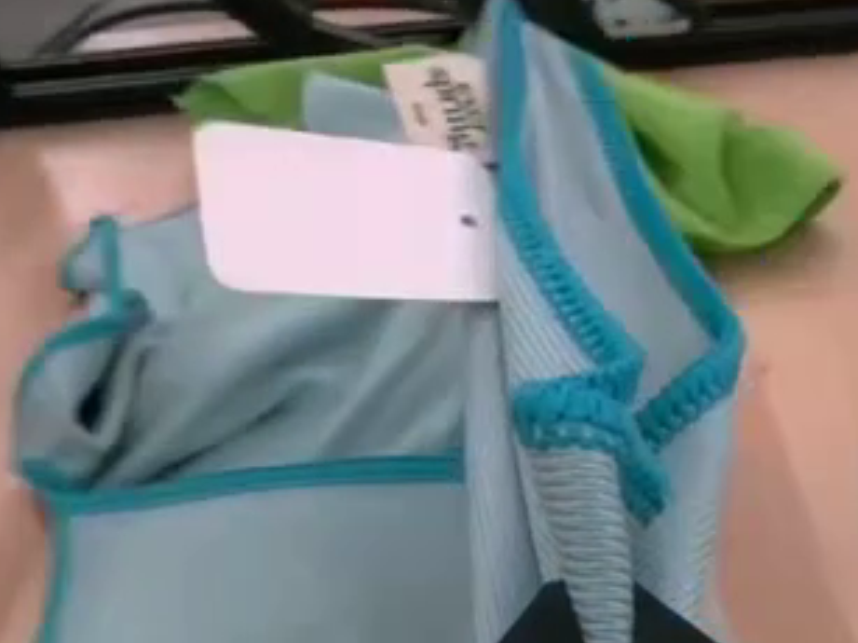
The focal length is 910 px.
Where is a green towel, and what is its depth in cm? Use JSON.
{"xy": [744, 180], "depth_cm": 36.9}
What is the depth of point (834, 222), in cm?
39.0
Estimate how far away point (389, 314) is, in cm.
32.4
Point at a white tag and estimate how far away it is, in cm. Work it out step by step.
Location: (339, 216)
Endpoints: (199, 206), (489, 220)
Apparent size = sqrt((489 - 199)^2 + (220 - 206)^2) = 290 px
True size: about 4.4 cm
Depth = focal length * true size / apparent size = 910 * 4.4 / 290 = 13.8 cm
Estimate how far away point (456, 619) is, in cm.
24.4
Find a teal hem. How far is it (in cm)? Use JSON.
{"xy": [370, 471], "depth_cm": 28.2}
